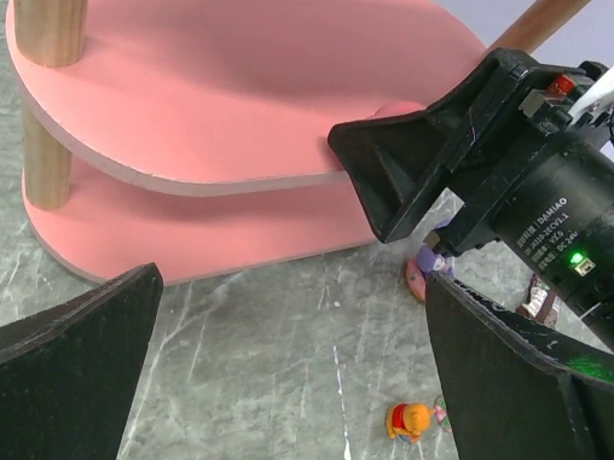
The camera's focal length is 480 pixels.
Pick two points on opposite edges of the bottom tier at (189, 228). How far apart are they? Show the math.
Real size ≈ 30.8 cm
Edge pixels: (29, 215), (365, 243)
Size in pixels = √((365 - 29)² + (243 - 215)²) = 337 px
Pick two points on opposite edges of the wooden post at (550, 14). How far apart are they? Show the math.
Real size ≈ 2.8 cm
Edge pixels: (537, 0), (561, 26)
Size in pixels = √((561 - 537)² + (26 - 0)²) = 35 px
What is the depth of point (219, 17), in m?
0.301
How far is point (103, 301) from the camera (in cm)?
11.1
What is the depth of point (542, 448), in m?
0.074
